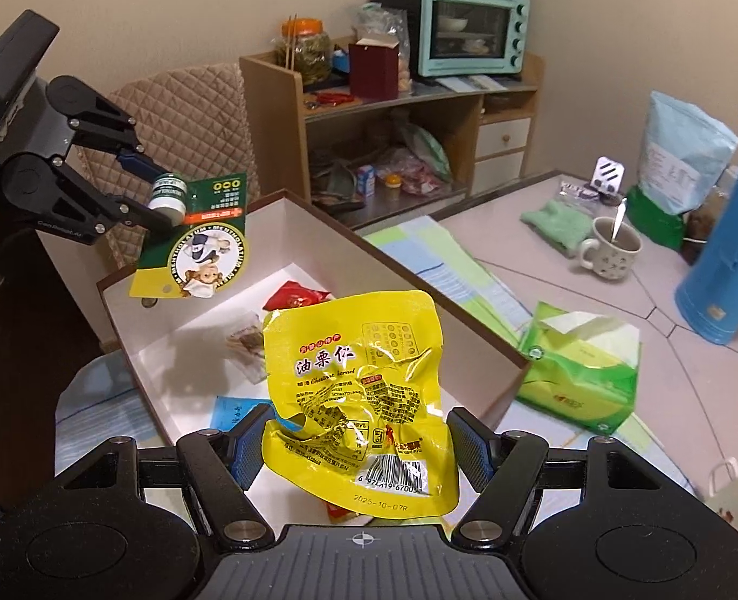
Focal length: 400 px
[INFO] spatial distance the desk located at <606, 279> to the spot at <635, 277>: 7 cm
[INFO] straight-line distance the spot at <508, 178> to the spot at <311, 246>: 116 cm
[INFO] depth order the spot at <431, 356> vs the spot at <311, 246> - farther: The spot at <311, 246>
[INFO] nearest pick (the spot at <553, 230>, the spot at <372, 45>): The spot at <553, 230>
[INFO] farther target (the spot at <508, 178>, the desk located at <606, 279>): The spot at <508, 178>
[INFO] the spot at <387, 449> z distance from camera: 13 cm
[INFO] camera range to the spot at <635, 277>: 55 cm
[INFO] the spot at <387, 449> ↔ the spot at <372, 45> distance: 96 cm
